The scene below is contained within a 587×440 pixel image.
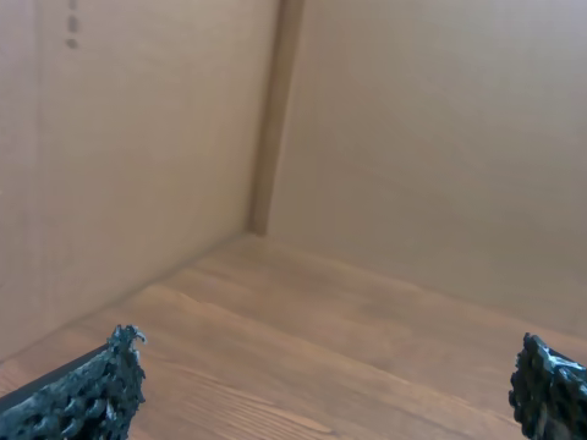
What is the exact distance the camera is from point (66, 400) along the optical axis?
0.076 m

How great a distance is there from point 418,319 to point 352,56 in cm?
63.5

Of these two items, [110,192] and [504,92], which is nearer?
[110,192]

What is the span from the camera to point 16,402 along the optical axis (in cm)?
6.7

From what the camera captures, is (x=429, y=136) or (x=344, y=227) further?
(x=344, y=227)

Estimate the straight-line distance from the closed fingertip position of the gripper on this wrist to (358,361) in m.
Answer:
0.642

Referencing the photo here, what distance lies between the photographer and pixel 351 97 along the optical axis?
38.23 inches

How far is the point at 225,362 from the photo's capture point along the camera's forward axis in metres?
0.652

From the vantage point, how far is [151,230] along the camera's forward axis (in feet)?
2.686

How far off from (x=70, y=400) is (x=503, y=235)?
970mm

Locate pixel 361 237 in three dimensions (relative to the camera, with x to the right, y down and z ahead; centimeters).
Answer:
(18.1, 4.7, 104.1)

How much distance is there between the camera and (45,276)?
63.1 centimetres

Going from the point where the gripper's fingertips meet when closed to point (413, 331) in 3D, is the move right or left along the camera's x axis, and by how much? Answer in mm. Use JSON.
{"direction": "right", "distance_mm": 241}

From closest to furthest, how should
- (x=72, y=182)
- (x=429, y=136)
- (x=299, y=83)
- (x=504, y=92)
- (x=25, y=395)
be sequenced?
(x=25, y=395)
(x=72, y=182)
(x=504, y=92)
(x=429, y=136)
(x=299, y=83)

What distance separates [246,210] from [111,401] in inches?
42.87

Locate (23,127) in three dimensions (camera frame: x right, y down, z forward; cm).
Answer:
(-33.8, -11.6, 53.2)

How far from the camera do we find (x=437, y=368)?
695 mm

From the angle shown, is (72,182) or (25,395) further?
(72,182)

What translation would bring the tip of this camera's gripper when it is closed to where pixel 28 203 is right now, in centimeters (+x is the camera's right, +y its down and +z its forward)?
(-36.5, -5.6, 47.7)

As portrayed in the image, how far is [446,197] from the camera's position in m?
0.924

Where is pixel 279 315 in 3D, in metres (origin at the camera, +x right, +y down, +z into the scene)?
(-0.026, 0.190, 0.793)

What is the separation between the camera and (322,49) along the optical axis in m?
0.978

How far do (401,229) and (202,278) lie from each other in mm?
493

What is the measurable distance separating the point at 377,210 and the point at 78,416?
37.93 inches

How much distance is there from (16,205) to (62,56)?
206mm

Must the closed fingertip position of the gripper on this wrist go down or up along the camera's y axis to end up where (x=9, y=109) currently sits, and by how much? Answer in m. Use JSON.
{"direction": "up", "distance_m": 0.167}

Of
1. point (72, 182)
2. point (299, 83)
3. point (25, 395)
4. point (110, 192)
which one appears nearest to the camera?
point (25, 395)
